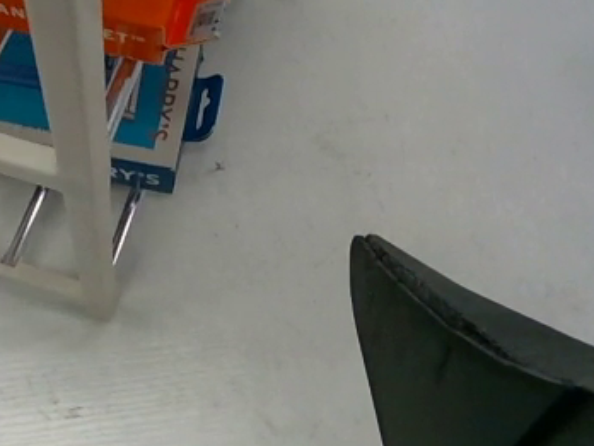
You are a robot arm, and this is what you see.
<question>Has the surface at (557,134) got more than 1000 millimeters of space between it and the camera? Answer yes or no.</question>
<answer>No.</answer>
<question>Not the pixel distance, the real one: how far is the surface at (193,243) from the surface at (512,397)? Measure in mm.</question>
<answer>Best guess: 375 millimeters.</answer>
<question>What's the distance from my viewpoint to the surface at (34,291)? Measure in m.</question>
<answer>Maybe 0.406 meters.</answer>
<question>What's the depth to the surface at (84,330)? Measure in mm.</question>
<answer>The depth is 405 millimeters.</answer>
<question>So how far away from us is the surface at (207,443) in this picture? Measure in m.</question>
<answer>0.397 meters.</answer>
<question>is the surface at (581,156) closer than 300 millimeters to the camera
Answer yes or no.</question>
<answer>No.</answer>
